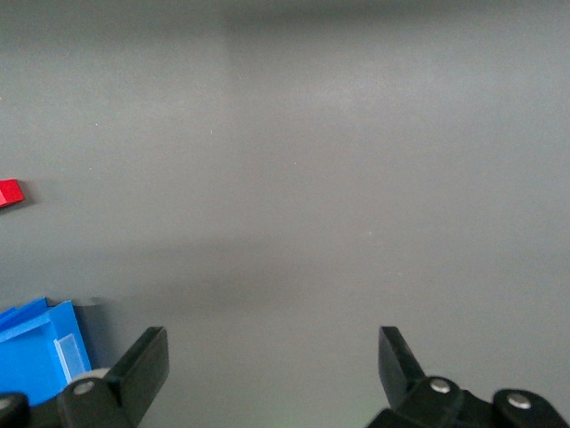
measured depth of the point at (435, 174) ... 55.3 centimetres.
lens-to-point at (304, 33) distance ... 51.9 centimetres.
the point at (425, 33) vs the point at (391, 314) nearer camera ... The point at (425, 33).
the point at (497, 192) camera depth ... 55.5 centimetres.
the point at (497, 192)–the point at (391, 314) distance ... 26.1 centimetres.
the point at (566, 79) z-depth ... 51.8 centimetres.
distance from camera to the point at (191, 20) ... 52.1 centimetres.
